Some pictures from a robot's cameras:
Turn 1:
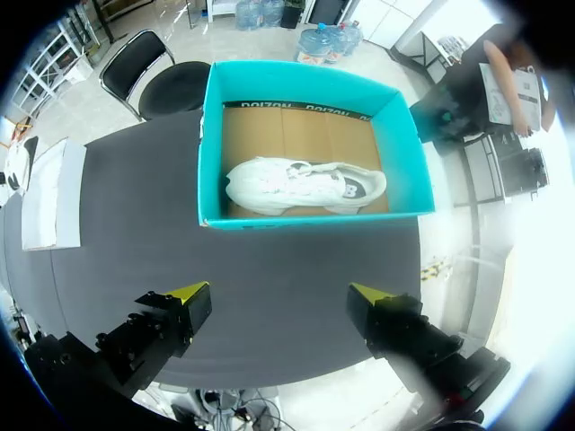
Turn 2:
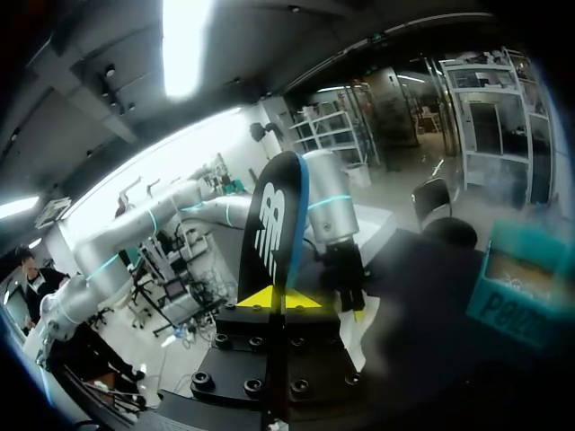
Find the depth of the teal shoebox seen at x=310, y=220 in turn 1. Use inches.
9
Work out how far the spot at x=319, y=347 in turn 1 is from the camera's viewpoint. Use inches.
15
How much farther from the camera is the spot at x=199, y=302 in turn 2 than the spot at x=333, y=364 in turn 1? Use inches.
56
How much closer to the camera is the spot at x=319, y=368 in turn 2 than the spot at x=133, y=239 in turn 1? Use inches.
11
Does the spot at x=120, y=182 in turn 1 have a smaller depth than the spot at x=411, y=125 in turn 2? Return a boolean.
True
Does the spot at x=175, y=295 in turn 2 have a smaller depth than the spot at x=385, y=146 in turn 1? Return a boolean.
False
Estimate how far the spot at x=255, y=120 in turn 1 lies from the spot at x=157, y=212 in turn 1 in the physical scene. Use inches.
12
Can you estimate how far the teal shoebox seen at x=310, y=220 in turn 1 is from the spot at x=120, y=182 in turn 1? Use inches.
17
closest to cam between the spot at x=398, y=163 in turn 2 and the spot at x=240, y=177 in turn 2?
spot at x=398, y=163 in turn 2
